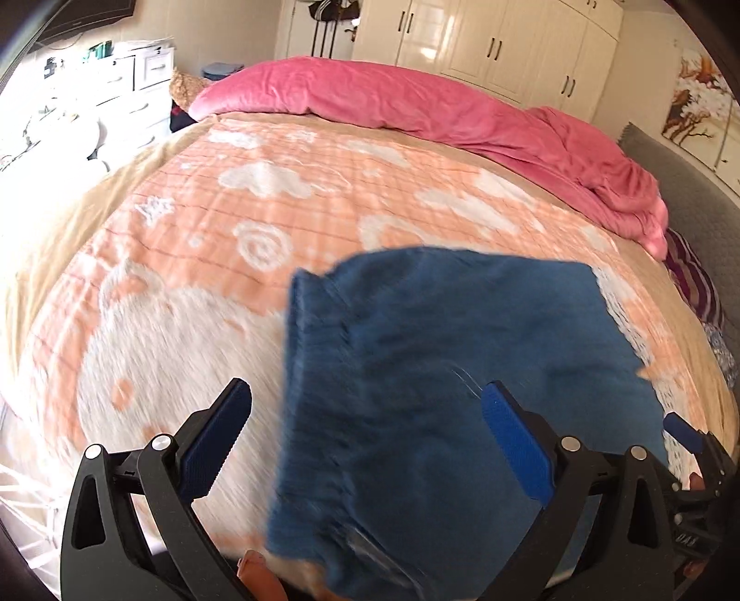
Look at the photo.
Question: depth from camera for pixel <487, 499>
Tell me briefly.
Answer: Close to 0.146 metres.

Question: depth from camera for pixel <207, 109>
Tell me briefly.
Answer: Close to 0.614 metres.

Question: depth from camera for pixel <447, 406>
Tell me briefly.
Answer: Close to 0.185 metres.

Question: depth from camera for pixel <313, 72>
Tell me briefly.
Answer: Close to 0.587 metres.

Question: depth from camera for pixel <336, 504>
Tell me briefly.
Answer: Close to 0.125 metres.

Question: depth from camera for pixel <548, 395>
Tell me briefly.
Answer: Close to 0.203 metres.

